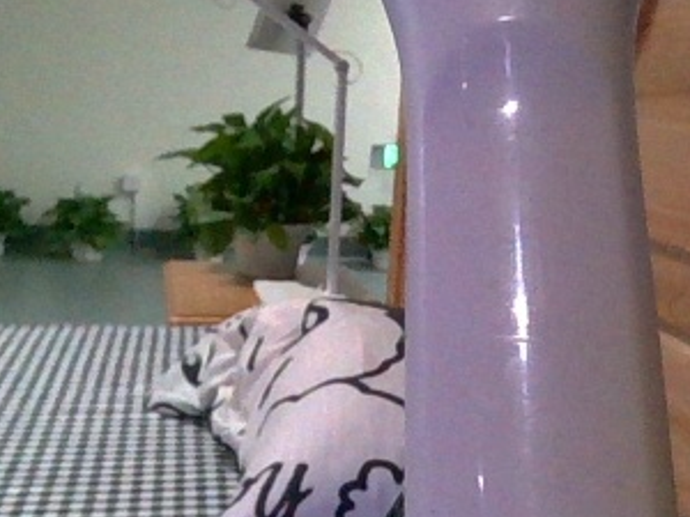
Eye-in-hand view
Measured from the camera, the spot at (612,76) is 9.3 cm away.
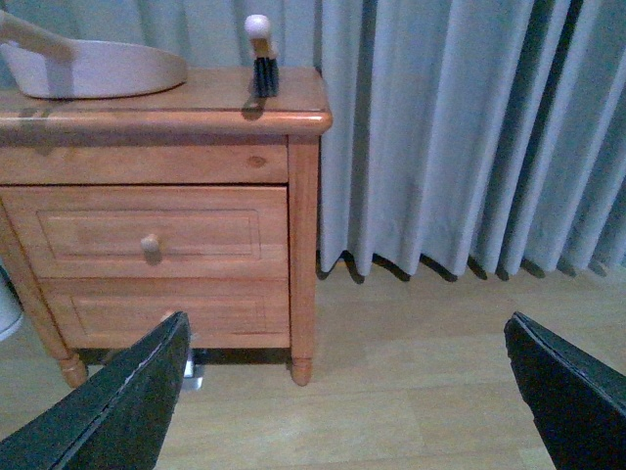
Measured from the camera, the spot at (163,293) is 59.1 cm away.
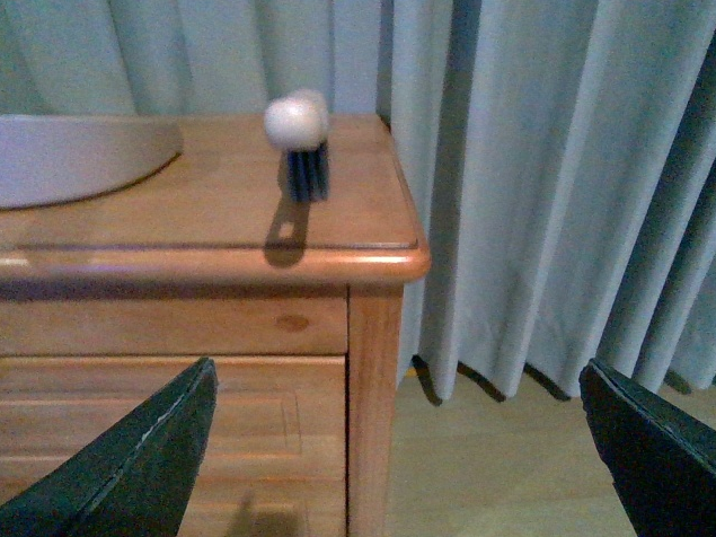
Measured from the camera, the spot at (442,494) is 80.8 cm away.
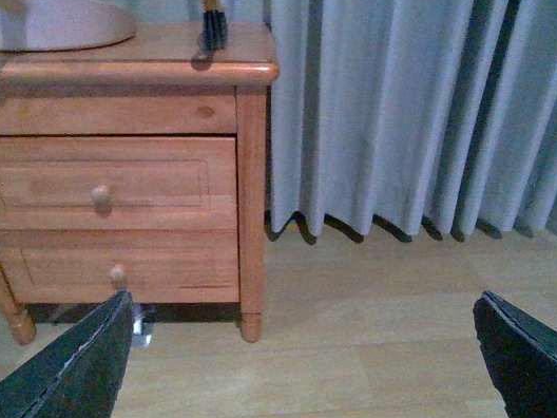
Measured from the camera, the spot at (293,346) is 79.5 cm away.
